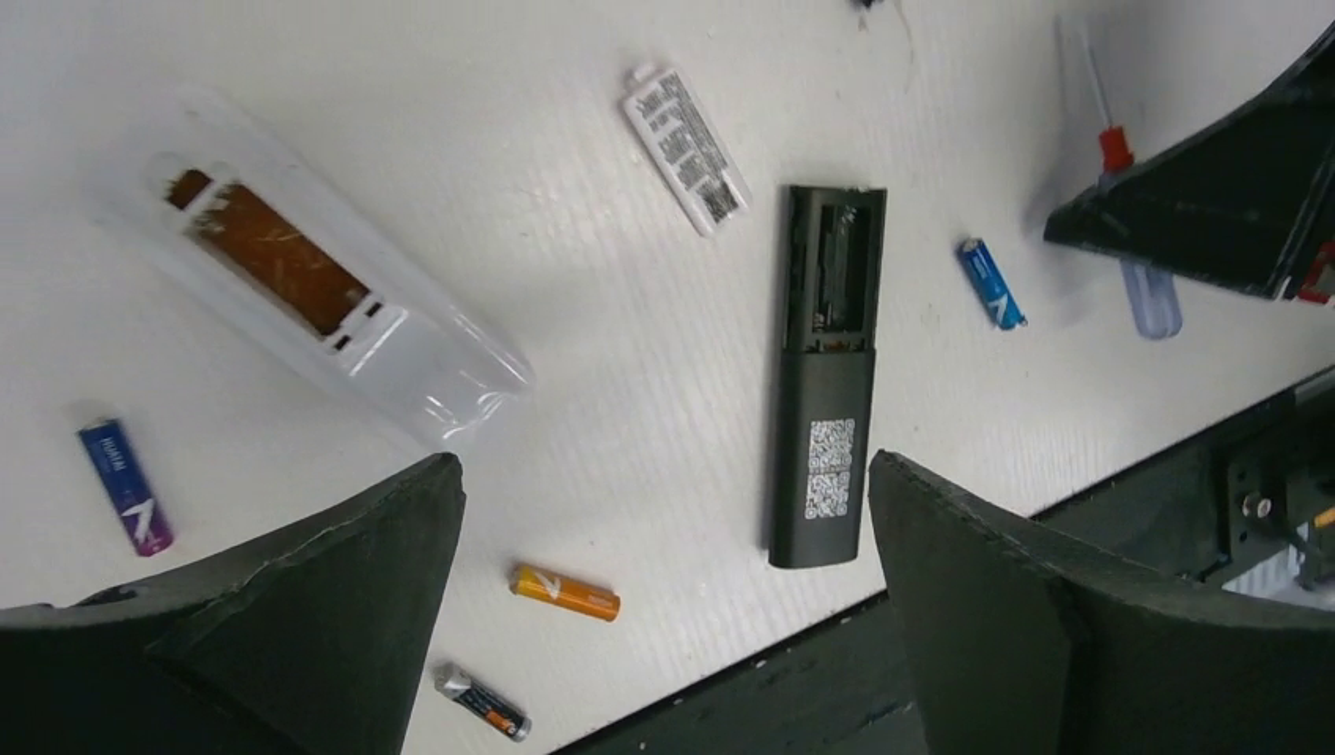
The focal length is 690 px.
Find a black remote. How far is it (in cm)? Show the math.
Pixel: (828, 378)
Edge pixels: (815, 567), (836, 187)
Span in pixels = √((836 - 815)² + (567 - 187)²) = 381 px
True span ≈ 14.8 cm
Depth = focal length · true span / span in pixels = 690 · 14.8 / 381 = 26.8 cm
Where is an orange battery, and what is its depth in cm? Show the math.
Pixel: (564, 593)
Edge pixels: (512, 576), (619, 608)
Span in pixels = √((619 - 512)² + (608 - 576)²) = 112 px
True span ≈ 4.3 cm
Depth = focal length · true span / span in pixels = 690 · 4.3 / 112 = 26.5 cm
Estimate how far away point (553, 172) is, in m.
0.23
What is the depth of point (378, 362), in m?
0.21
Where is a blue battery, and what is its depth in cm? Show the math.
Pixel: (991, 283)
Edge pixels: (966, 239), (1012, 329)
Span in pixels = √((1012 - 966)² + (329 - 239)²) = 101 px
True span ≈ 4.3 cm
Depth = focal length · true span / span in pixels = 690 · 4.3 / 101 = 29.4 cm
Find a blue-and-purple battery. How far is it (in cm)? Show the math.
Pixel: (128, 485)
Edge pixels: (98, 425), (159, 551)
Span in pixels = √((159 - 98)² + (551 - 425)²) = 140 px
True span ≈ 4.3 cm
Depth = focal length · true span / span in pixels = 690 · 4.3 / 140 = 21.2 cm
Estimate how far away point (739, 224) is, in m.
0.25
